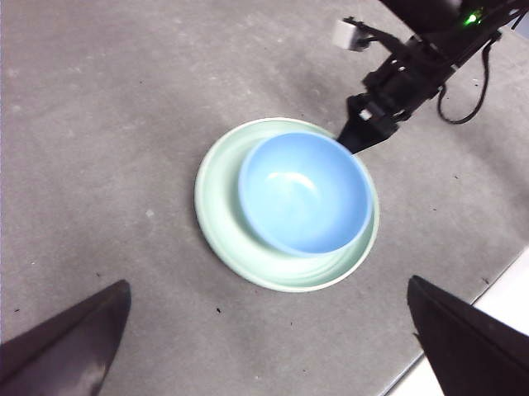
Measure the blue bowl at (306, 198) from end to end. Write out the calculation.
Real size ≈ 14.3 cm
Edges: (288, 132), (320, 253)
Size in pixels = √((320 - 288)² + (253 - 132)²) = 125 px
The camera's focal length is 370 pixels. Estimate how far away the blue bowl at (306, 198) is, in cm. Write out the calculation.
Distance = focal length × real size / size in pixels = 370 × 14.3 / 125 = 42.3 cm
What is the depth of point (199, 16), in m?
0.661
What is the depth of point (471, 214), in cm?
51.1
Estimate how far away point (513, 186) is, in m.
0.560
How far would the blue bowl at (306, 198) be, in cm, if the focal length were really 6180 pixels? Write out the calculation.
Distance = focal length × real size / size in pixels = 6180 × 14.3 / 125 = 707.0 cm
